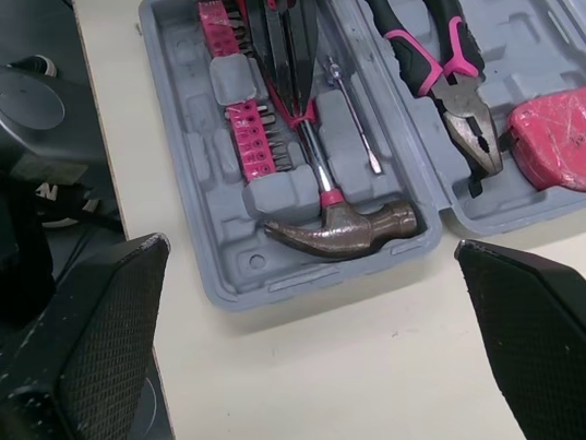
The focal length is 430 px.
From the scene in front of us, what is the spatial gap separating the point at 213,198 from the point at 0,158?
0.198 meters

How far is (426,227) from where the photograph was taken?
0.209 metres

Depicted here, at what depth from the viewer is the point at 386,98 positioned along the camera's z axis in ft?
0.754

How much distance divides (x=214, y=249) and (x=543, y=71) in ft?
0.711

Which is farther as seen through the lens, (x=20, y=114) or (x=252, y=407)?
(x=20, y=114)

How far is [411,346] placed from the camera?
0.213 meters

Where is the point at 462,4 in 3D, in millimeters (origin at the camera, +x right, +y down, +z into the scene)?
(101, -129, 255)

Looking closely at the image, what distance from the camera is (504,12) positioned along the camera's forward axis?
10.43 inches

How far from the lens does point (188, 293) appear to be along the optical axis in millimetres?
219

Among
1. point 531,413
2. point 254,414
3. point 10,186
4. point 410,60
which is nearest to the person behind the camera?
point 531,413

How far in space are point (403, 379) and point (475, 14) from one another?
0.212 m

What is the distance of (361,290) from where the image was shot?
0.724 ft

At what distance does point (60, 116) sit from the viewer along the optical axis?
0.338m

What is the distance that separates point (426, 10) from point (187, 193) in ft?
0.613

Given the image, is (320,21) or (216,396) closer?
(216,396)

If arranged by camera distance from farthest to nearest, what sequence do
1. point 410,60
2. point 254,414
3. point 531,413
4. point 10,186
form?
point 10,186 → point 410,60 → point 254,414 → point 531,413

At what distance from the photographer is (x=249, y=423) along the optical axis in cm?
20.1

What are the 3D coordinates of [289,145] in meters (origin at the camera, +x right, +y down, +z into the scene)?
(-0.002, -0.040, 0.231)

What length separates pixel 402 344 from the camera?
0.698 feet

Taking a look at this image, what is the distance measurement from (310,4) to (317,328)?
15.8 centimetres

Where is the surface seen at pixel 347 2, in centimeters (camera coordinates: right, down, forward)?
(3.2, -12.8, 25.0)

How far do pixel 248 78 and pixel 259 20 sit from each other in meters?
0.037
